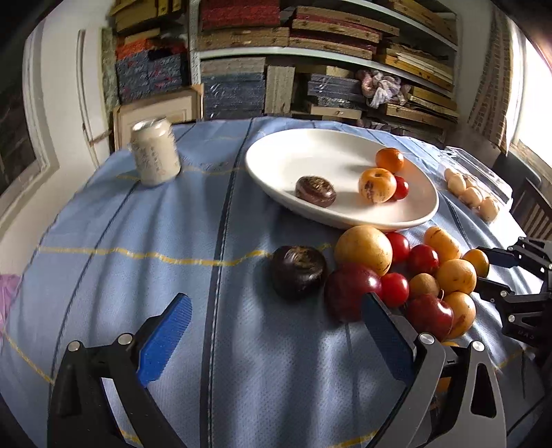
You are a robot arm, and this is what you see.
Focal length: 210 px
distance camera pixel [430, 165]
0.373 m
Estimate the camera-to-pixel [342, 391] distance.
0.102 m
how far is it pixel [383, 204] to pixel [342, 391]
0.207 m
